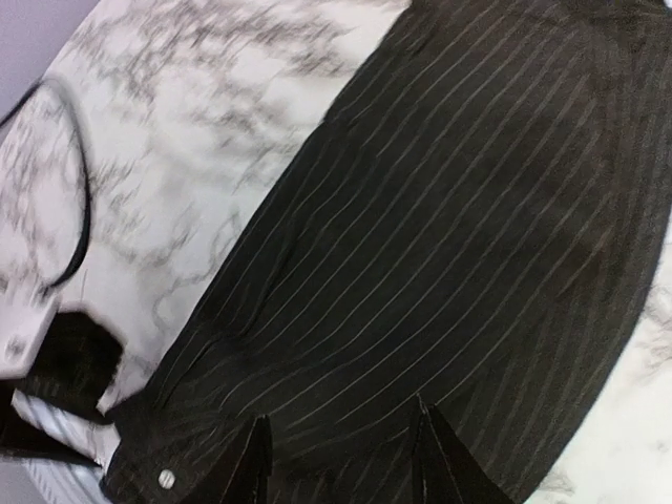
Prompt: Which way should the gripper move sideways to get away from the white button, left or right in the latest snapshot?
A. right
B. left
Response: A

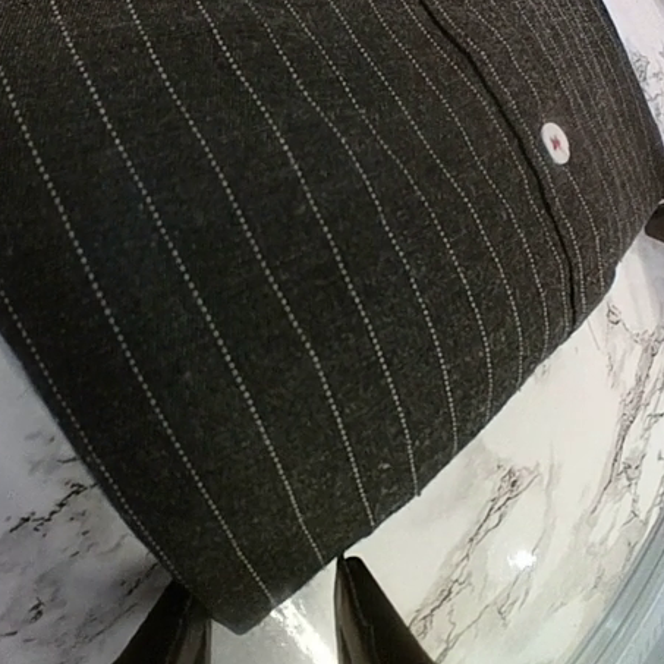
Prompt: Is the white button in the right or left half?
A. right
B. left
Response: A

